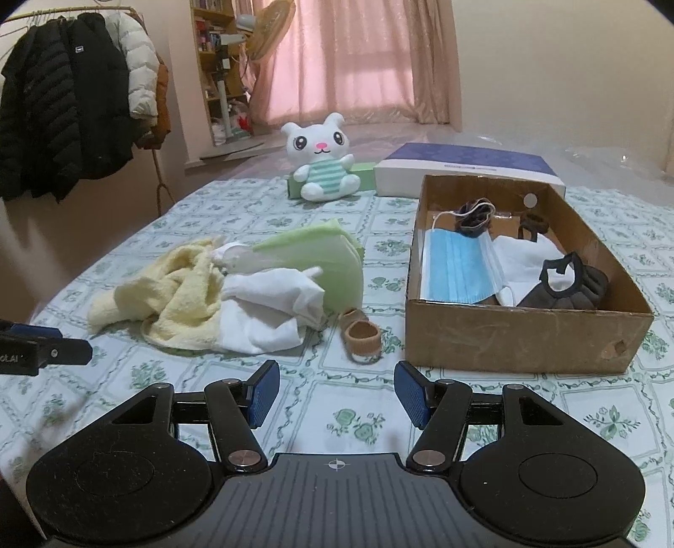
> Is the white cloth at (x=268, y=311) more than 3 centimeters in width?
yes
> Depth estimate for the white plush bunny at (x=319, y=147), please.
From the look of it, the white plush bunny at (x=319, y=147) is 54.3 centimeters from the camera.
> Depth-wise, which is further back, the white cloth at (x=268, y=311) or the blue face mask at (x=462, y=271)?
Of the pair the white cloth at (x=268, y=311) and the blue face mask at (x=462, y=271), the one farther out is the blue face mask.
